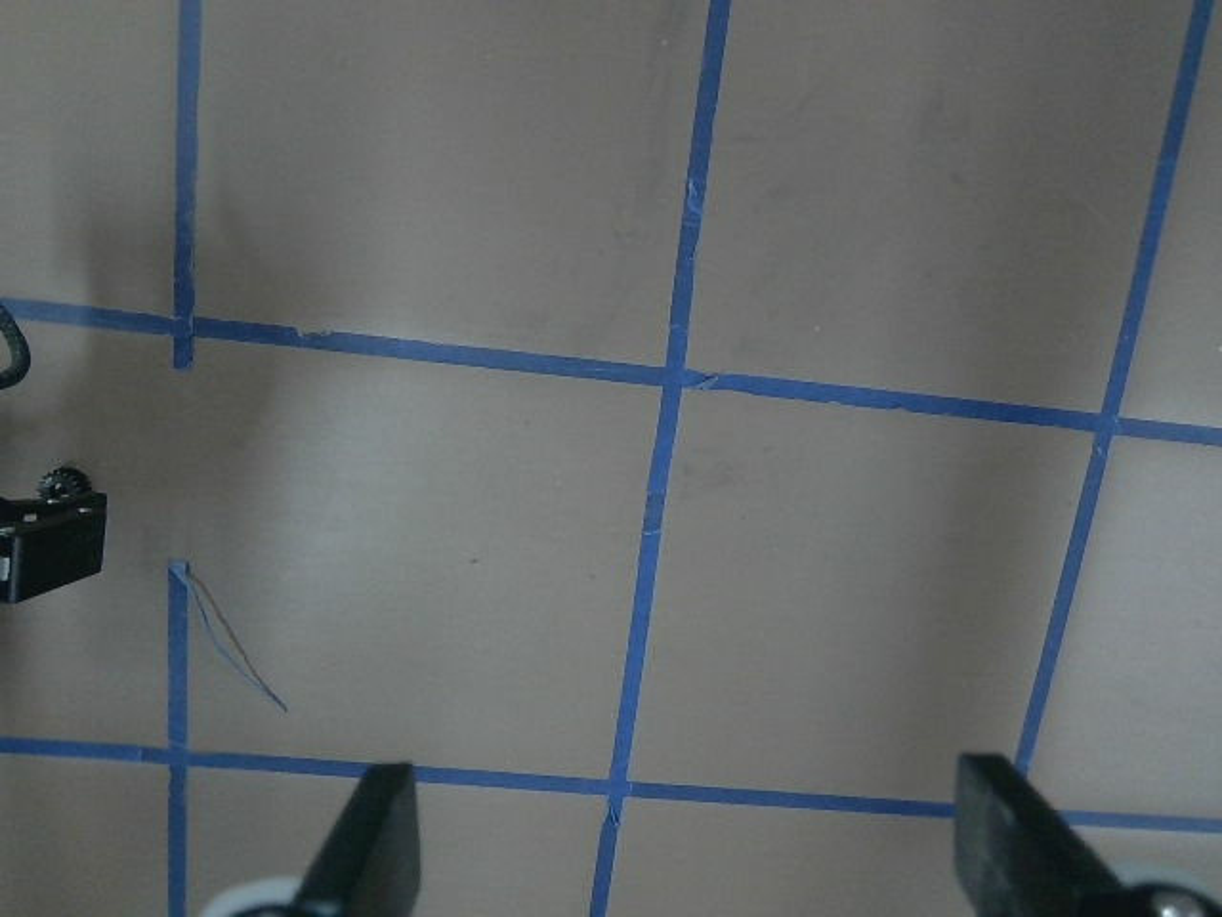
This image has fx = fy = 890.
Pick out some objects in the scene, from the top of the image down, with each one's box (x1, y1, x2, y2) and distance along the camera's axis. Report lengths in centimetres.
blue thread: [174, 0, 202, 369]; 41.6 cm
blue thread: [185, 569, 288, 713]; 47.1 cm
blue thread: [632, 783, 955, 820]; 51.6 cm

